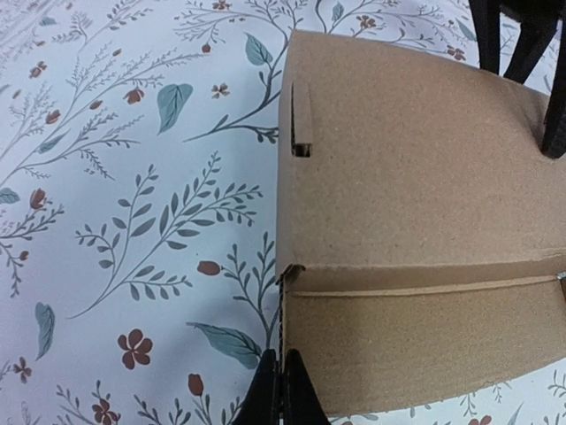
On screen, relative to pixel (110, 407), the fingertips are higher.
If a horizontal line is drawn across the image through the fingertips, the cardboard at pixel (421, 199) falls above it.
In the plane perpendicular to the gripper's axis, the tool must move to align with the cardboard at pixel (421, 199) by 4 centimetres right and 5 centimetres up.
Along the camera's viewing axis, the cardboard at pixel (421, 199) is 8 centimetres out.
